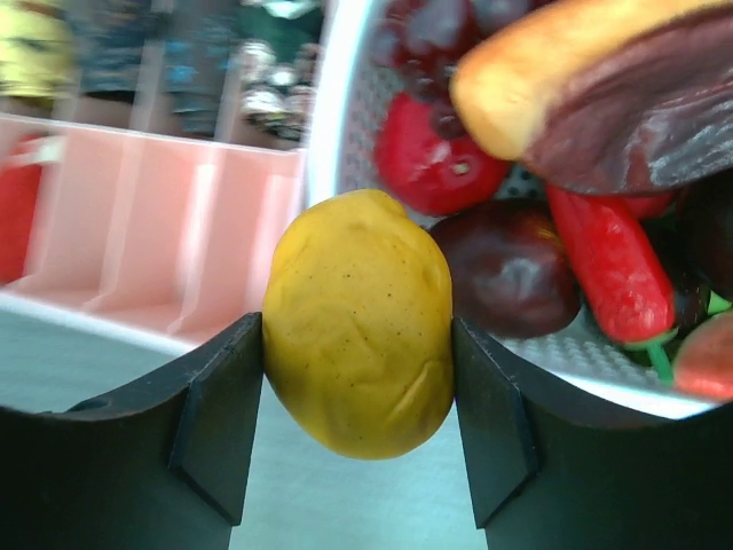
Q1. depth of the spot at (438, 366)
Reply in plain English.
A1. The depth is 128 mm.

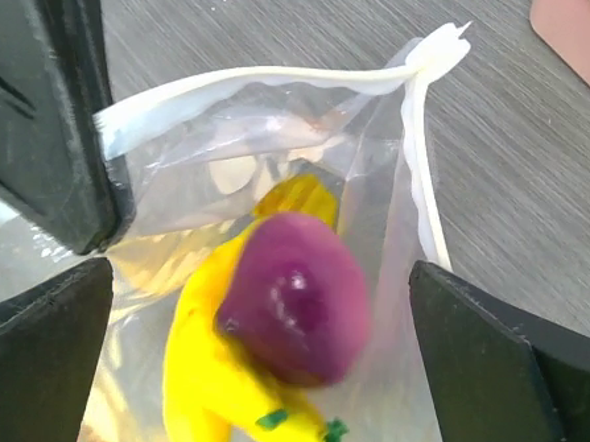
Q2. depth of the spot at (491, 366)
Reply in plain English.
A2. The depth is 99 mm.

